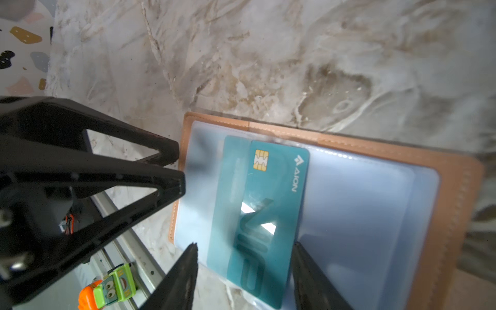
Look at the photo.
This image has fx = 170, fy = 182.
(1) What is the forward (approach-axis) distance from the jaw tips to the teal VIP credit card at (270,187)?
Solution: 19 millimeters
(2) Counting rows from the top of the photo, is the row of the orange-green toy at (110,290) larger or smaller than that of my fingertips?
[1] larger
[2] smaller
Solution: 1
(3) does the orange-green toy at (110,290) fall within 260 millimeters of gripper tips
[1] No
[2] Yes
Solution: 2
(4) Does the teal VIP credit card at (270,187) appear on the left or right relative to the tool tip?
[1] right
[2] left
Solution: 1
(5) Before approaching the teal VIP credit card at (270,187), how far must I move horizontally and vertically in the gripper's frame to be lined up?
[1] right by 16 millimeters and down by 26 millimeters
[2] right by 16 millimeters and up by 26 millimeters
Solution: 2
